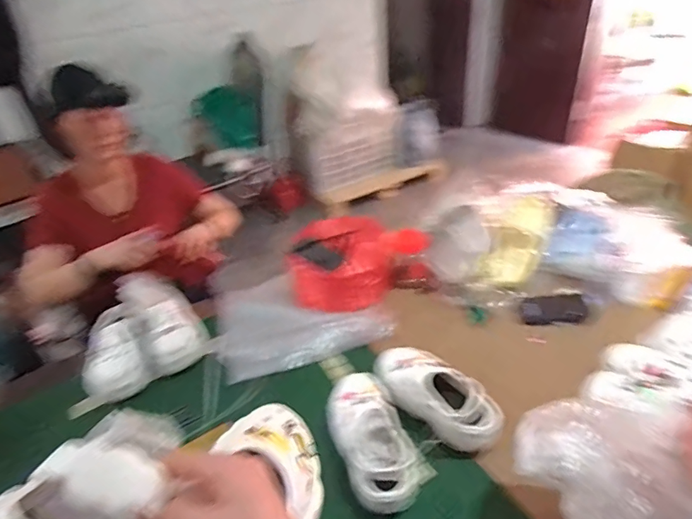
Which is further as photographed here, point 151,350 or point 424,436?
point 151,350

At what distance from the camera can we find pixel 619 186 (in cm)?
158.4

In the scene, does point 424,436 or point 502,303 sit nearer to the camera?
point 424,436

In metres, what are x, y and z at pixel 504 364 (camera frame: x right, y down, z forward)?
(0.371, 0.246, 1.048)

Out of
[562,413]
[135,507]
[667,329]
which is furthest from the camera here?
[667,329]

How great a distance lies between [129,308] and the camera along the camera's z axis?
1.048 metres

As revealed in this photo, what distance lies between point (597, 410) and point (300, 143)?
6.965 ft

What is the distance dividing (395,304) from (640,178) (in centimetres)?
114.6

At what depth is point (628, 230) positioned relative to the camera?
46.27 inches

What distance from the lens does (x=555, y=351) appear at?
1028 millimetres

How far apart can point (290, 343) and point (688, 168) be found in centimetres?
240.7

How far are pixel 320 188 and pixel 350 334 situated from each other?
1.799 m

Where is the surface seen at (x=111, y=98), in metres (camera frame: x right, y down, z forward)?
(-0.595, -0.409, 1.137)

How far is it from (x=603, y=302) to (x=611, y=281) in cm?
5.5

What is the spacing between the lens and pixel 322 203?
2.800 metres

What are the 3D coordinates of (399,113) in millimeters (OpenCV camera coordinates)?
(320, -861, 2654)

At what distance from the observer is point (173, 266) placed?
1.220 meters

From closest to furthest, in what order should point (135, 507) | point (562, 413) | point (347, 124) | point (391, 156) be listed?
point (135, 507), point (562, 413), point (347, 124), point (391, 156)

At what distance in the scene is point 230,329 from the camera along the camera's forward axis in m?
1.061

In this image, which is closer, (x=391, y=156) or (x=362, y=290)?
(x=362, y=290)

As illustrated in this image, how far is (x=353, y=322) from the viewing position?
105.0cm

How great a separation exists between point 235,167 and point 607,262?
1964 mm

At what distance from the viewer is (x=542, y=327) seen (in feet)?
3.461
